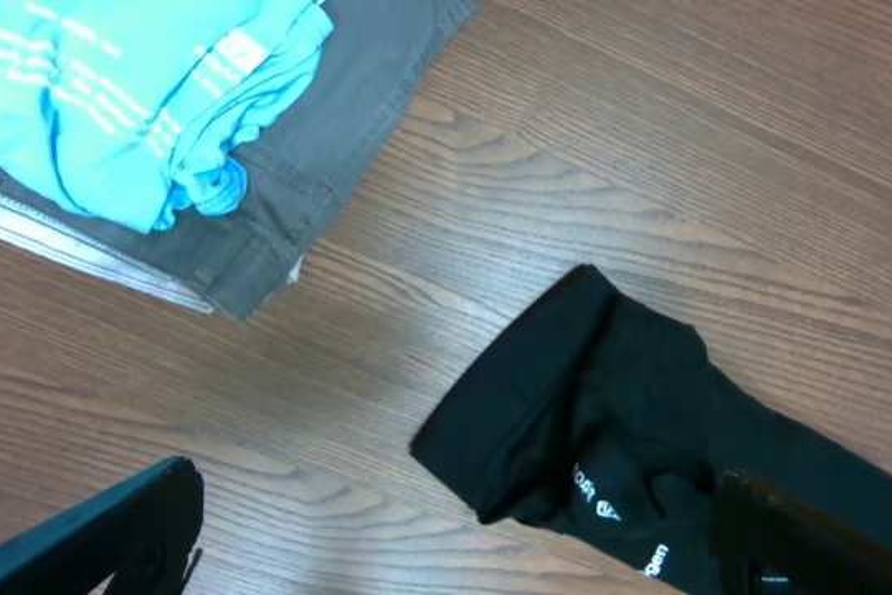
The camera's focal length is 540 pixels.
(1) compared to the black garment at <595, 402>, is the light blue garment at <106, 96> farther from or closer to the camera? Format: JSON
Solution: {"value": "closer"}
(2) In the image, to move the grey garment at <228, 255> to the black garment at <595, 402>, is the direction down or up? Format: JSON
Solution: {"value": "down"}
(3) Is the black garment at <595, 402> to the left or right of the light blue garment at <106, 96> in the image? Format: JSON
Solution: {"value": "right"}
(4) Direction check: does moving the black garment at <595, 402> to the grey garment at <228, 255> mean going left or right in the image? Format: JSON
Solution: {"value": "left"}
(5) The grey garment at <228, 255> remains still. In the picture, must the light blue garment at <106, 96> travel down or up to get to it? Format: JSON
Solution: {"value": "down"}
